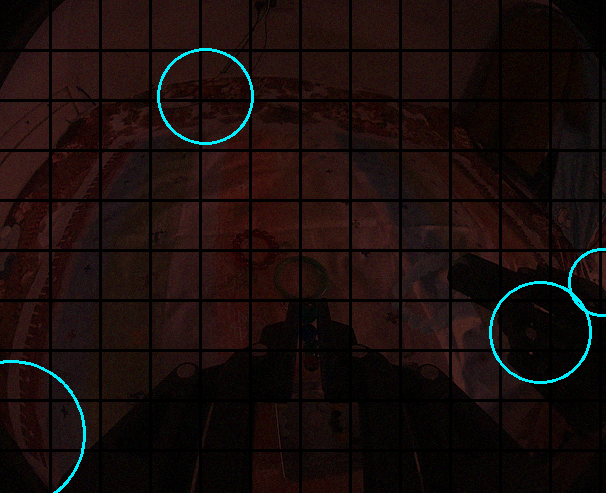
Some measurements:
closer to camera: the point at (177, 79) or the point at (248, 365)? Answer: point at (248, 365)
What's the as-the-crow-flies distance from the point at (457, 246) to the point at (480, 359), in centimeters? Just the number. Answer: 25.0
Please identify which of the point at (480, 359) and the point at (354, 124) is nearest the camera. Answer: point at (480, 359)
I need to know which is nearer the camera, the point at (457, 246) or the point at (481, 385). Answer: point at (481, 385)
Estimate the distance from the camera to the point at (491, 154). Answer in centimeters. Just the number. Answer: 84.1
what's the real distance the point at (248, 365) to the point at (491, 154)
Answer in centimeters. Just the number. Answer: 134.7
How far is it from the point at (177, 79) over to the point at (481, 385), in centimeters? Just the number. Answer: 129.6
